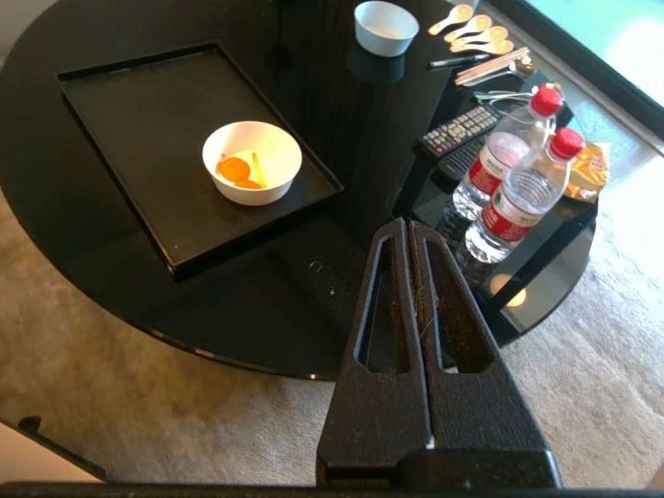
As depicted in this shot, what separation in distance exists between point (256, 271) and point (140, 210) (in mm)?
156

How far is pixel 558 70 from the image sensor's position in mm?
1796

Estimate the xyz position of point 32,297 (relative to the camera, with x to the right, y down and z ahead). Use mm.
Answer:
(-591, 96, 934)

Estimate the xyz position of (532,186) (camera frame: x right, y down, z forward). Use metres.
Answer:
(0.231, -0.072, 0.490)

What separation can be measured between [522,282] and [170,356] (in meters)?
0.679

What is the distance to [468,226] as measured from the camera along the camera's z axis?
62.3 centimetres

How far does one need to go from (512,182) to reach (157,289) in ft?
1.394

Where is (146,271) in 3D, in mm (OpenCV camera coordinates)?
(-207, 26, 523)

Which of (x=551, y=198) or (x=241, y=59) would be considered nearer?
(x=551, y=198)

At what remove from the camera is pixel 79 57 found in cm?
69.7

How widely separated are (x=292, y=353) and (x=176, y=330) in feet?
0.414

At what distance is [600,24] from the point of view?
1.738 m

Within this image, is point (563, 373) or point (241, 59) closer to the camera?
point (241, 59)

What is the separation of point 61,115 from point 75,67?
0.341 ft

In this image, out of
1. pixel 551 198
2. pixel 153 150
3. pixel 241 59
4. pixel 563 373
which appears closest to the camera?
pixel 551 198

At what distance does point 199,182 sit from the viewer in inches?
23.55

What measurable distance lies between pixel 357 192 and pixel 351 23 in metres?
0.447

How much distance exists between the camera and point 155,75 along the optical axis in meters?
0.698

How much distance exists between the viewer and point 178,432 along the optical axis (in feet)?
2.724

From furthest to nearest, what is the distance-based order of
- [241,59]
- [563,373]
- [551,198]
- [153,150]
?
[563,373]
[241,59]
[153,150]
[551,198]

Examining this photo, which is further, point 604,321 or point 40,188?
point 604,321

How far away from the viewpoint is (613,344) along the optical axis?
107.7cm

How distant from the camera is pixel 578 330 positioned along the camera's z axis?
108.5cm
